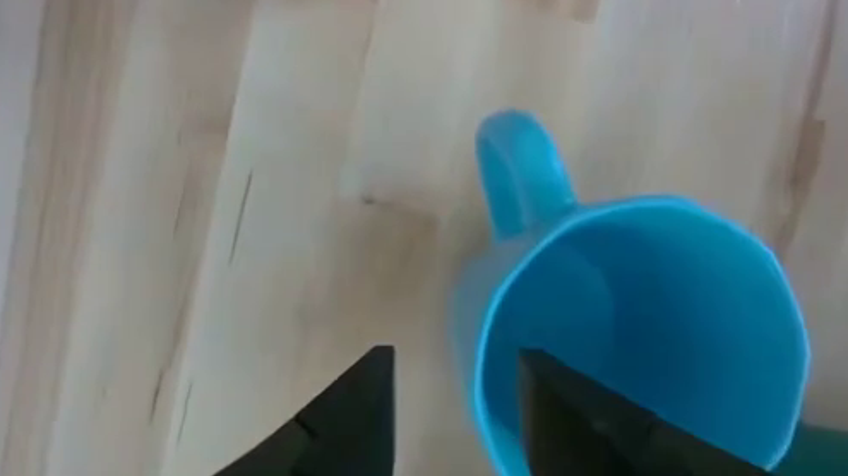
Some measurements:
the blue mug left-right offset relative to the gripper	Right: 6 cm
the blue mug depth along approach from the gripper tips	9 cm
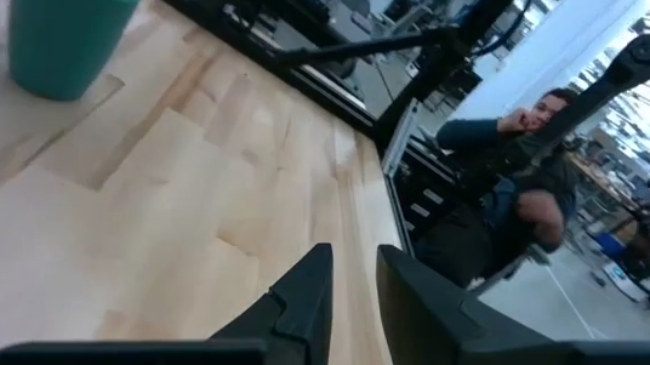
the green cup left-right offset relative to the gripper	Left: 18 cm
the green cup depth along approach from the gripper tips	19 cm
